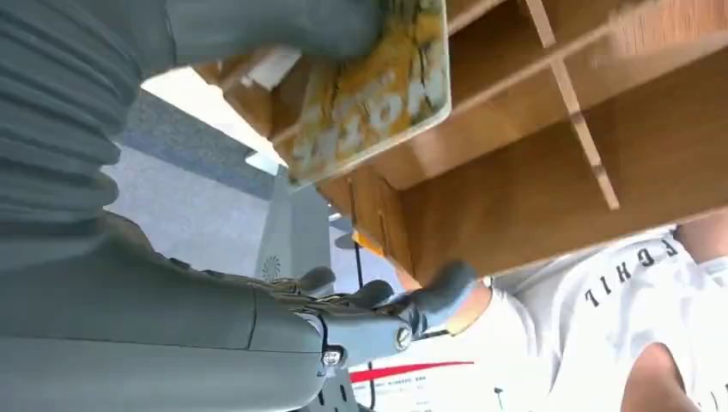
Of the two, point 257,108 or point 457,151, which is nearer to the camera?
point 257,108

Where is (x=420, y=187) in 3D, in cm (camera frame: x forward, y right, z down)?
(21.5, 3.2, -1.2)

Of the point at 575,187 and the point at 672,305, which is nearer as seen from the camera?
the point at 575,187

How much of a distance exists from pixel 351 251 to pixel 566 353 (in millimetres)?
2224

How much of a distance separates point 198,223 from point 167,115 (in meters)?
0.926

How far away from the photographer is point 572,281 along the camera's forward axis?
2.087 ft

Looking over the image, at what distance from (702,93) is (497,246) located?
100mm

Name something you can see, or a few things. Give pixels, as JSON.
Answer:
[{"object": "flat yellow card", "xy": [377, 90]}]

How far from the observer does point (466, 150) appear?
0.197 metres

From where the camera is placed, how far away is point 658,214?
142mm

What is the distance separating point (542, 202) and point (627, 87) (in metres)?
0.061

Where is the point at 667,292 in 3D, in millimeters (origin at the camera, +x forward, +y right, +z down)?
(636, 524, 144)

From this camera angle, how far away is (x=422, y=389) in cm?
496.5

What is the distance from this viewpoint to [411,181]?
215 millimetres

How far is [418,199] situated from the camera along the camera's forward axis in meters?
0.213

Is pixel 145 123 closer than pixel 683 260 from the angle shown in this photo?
No

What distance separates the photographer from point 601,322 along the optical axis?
625 millimetres

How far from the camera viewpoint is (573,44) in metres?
0.107
